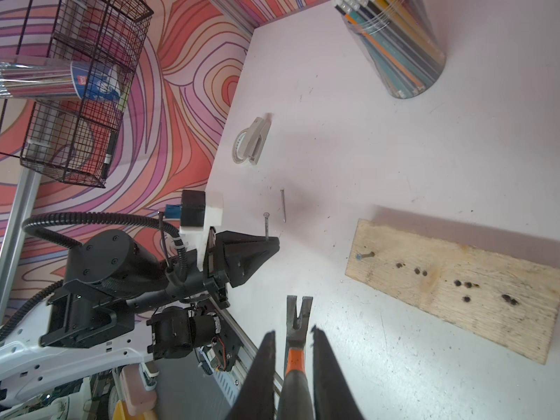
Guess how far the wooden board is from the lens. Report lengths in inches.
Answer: 9.0 in
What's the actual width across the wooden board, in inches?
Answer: 3.1 in
